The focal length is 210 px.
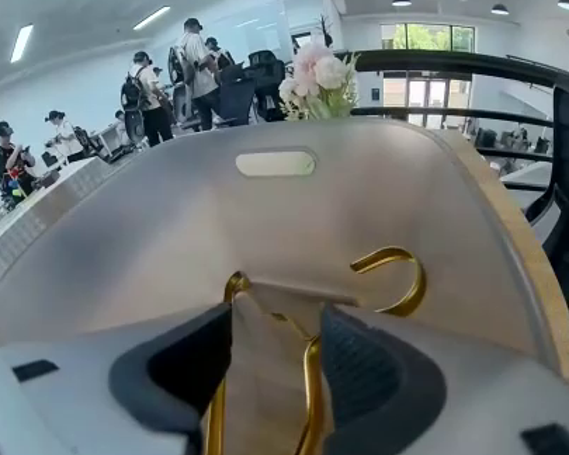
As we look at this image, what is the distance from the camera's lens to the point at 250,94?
1.671 metres

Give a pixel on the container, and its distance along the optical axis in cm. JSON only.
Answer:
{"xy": [180, 214], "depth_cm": 22.1}

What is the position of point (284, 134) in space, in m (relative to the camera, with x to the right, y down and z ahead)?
(0.000, -0.082, 0.173)

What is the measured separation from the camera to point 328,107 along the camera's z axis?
0.295 metres

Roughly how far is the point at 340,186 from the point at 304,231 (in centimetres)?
6.4

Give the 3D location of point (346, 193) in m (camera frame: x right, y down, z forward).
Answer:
(0.055, -0.030, 0.181)

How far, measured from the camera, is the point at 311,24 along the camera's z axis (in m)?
3.588

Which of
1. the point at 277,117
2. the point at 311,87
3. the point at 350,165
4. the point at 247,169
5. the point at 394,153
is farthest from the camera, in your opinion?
the point at 277,117

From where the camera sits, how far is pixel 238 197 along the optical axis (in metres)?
0.222

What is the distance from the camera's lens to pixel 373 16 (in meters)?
4.225

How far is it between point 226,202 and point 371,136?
16.1 cm

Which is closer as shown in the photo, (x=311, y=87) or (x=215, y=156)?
(x=215, y=156)

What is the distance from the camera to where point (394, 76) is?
517.8 cm

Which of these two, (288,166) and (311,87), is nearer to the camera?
(288,166)

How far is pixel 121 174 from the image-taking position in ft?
0.530

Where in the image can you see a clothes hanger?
(314, 410)

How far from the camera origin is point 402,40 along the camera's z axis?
14.147 feet

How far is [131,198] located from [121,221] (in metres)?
0.023

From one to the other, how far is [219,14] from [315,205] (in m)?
5.872
